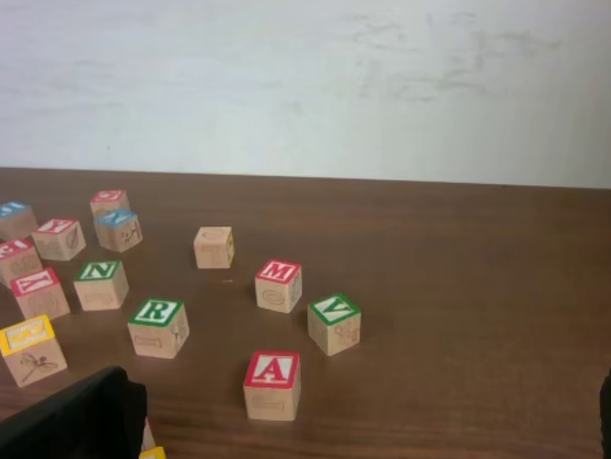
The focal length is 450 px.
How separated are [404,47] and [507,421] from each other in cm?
43.0

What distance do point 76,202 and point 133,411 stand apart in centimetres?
55.1

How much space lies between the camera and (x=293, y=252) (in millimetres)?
466

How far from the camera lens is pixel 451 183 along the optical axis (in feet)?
2.005

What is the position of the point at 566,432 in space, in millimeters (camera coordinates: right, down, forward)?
(167, 130, 268)

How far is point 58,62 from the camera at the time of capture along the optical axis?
23.67 inches

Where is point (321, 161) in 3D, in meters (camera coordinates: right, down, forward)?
(0.024, -0.095, 0.625)

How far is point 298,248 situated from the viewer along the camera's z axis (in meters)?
0.474

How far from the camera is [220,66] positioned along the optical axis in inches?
22.66

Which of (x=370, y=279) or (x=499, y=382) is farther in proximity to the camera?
(x=370, y=279)

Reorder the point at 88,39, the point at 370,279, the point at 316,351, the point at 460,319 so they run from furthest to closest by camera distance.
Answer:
the point at 88,39 > the point at 370,279 > the point at 460,319 > the point at 316,351

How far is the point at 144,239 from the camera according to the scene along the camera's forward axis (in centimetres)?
49.7

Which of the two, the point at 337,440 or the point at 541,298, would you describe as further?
the point at 541,298

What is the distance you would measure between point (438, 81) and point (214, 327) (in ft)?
1.313

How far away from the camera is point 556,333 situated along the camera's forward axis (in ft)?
1.137

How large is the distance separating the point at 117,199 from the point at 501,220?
17.42 inches

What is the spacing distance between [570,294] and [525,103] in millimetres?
274

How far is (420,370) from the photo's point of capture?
0.319 meters

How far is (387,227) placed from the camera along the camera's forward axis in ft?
1.668

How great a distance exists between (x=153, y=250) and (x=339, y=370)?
251 mm

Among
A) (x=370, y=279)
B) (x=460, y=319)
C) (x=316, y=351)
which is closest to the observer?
(x=316, y=351)

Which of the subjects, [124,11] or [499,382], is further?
[124,11]

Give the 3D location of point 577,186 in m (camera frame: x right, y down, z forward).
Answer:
(0.385, -0.061, 0.593)
